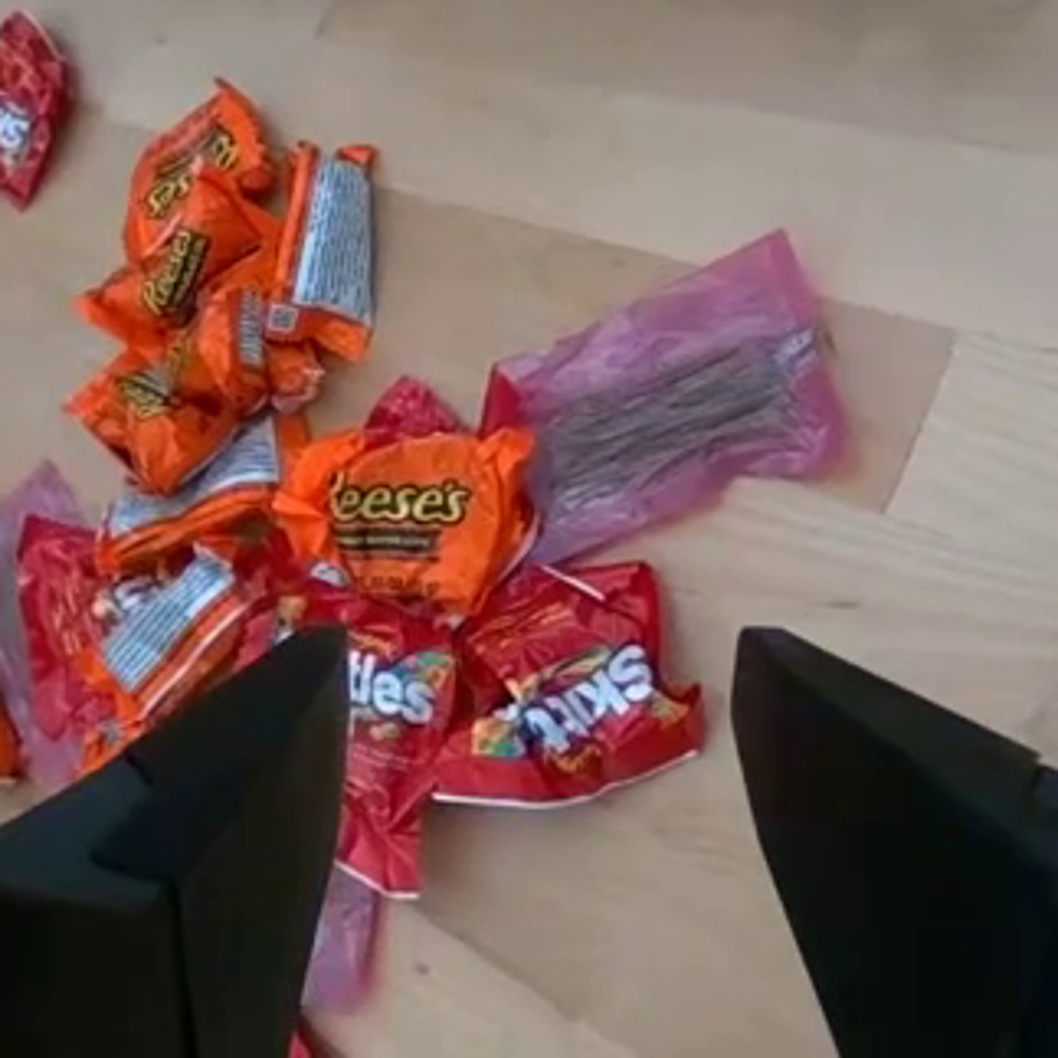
Q1. Edge to edge, how wide is the orange packet at x=401, y=512 in m? Tell me briefly.
A1. Something like 0.043 m.

Q2. Actual length of the orange packet at x=401, y=512, please. In m, please. Tell me briefly.
A2. My estimate is 0.070 m.

Q3. What is the distance between the camera and the pinkish-mauve wrapper at x=745, y=302 in m? Tell me briefly.
A3. 0.274 m from the camera.

Q4. Taking depth into account, what's the distance between the pinkish-mauve wrapper at x=745, y=302 and the orange packet at x=401, y=512 in m? Tell me briefly.
A4. Best guess: 0.105 m.

